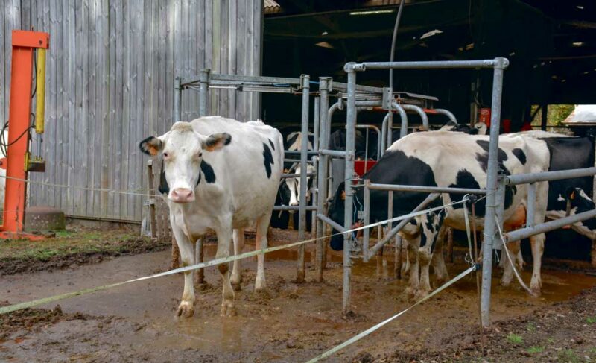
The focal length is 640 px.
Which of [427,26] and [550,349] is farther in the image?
[427,26]

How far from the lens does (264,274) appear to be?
7566 millimetres

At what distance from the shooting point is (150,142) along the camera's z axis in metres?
5.97

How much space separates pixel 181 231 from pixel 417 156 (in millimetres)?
2890

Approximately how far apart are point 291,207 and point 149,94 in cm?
479

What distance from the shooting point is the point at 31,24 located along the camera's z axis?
13.0 m

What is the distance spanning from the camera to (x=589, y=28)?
562 inches

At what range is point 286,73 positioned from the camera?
17.1m

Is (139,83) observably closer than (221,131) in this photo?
No

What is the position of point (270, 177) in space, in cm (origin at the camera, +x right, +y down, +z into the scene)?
(-33, -5, 761)

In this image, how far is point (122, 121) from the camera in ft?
39.7

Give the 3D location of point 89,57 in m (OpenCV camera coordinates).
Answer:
(-4.06, -2.40, 12.45)

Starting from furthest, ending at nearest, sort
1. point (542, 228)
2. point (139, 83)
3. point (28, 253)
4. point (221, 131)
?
point (139, 83) → point (28, 253) → point (221, 131) → point (542, 228)

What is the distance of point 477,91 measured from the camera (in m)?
12.6

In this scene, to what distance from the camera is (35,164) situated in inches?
413

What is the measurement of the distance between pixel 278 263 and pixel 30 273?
3.40m

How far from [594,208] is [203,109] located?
17.2 feet

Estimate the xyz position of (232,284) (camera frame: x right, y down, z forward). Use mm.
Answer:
(-786, 1225, 7648)

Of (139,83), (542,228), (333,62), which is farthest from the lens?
(333,62)

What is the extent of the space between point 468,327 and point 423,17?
25.4ft

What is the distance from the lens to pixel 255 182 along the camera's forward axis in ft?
23.9

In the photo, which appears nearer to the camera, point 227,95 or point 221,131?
point 221,131

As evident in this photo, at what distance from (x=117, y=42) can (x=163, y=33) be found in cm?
107
